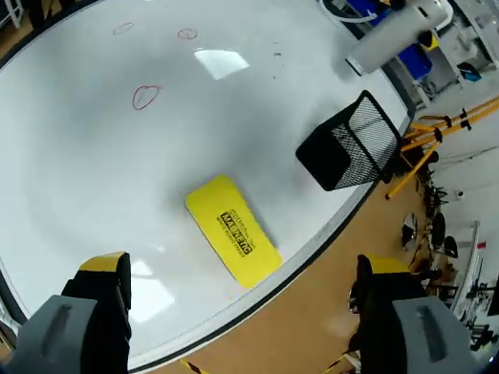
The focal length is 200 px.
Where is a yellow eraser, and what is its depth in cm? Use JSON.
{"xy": [218, 209], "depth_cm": 18.0}
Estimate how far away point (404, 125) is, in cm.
36.5
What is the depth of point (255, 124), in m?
0.24
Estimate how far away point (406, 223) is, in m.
1.40
